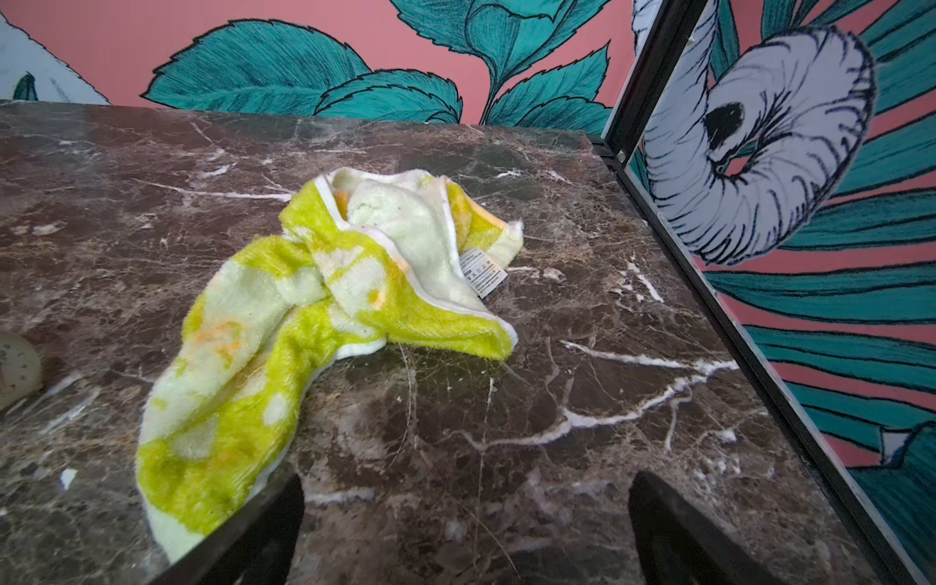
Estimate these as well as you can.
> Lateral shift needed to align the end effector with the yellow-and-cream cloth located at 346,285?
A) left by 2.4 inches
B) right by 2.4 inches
A
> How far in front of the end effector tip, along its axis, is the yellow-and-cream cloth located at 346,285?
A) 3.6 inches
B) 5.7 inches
A
